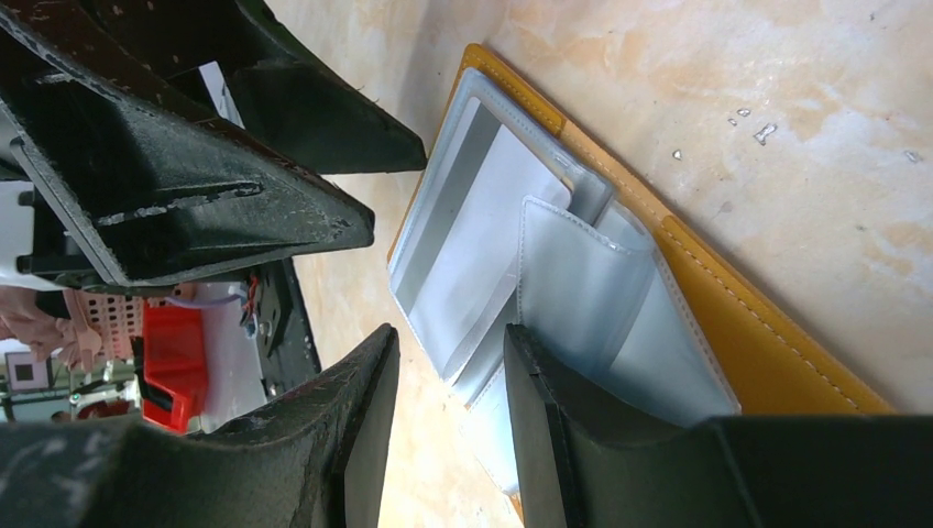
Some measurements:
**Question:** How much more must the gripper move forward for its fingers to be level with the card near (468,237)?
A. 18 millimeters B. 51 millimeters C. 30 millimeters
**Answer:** C. 30 millimeters

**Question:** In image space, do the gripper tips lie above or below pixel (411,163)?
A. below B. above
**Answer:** A. below

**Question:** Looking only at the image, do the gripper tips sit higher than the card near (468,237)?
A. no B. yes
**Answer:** A. no

